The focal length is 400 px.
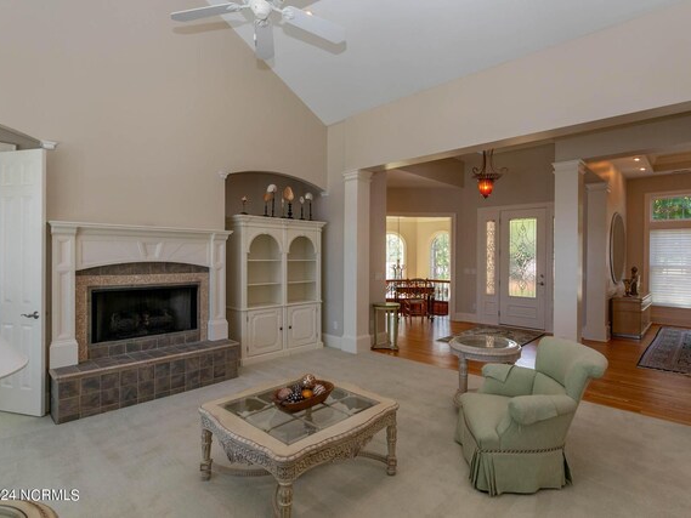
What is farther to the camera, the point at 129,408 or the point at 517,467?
the point at 129,408

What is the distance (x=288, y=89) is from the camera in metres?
5.76

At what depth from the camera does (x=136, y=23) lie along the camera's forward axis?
14.1ft

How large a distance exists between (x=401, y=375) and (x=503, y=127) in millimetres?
3038

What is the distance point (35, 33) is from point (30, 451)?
3594 mm

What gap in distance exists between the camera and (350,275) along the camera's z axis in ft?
19.5

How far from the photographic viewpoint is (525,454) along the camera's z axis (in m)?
2.38

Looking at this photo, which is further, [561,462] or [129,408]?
[129,408]

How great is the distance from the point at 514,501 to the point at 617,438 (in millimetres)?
1400

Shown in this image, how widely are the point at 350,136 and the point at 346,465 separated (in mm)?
4583

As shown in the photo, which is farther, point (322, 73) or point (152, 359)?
point (322, 73)

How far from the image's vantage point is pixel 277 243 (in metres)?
5.70

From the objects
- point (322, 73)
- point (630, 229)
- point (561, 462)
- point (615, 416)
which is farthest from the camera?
point (630, 229)

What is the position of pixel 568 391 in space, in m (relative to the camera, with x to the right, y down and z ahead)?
(1.41, 0.84, 2.44)

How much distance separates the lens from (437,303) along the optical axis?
9.67m

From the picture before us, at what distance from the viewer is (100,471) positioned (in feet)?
8.96

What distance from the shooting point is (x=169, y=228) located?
443 centimetres

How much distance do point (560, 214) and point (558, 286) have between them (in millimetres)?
1077

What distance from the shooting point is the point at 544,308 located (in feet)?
24.7

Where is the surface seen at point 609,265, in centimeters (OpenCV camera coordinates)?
(473, 11, 689)

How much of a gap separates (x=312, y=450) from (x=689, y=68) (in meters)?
3.94

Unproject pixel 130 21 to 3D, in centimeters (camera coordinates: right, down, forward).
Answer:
(-226, -251, 427)

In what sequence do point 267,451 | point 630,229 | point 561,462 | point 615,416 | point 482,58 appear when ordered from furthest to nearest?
point 630,229, point 482,58, point 615,416, point 561,462, point 267,451
